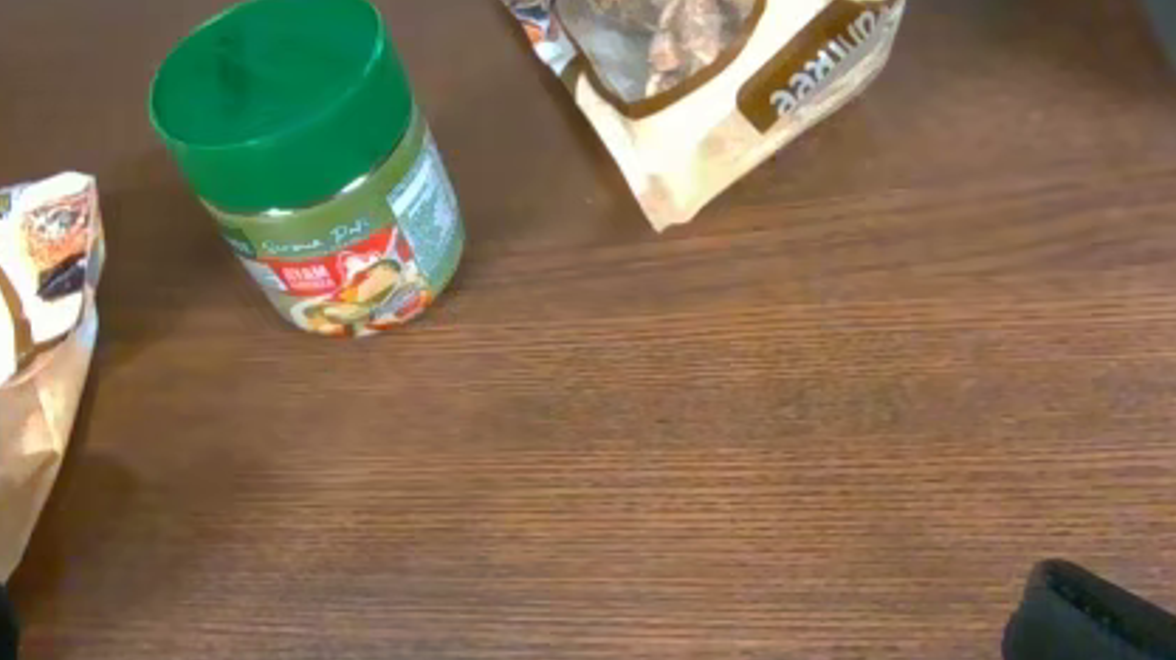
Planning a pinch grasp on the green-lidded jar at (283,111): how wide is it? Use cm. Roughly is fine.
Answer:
6
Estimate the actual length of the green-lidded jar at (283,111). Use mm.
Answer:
100
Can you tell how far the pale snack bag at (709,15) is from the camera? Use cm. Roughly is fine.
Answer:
29
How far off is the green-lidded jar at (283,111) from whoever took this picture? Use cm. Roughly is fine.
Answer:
23
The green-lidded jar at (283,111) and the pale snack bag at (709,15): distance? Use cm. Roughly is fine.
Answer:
14
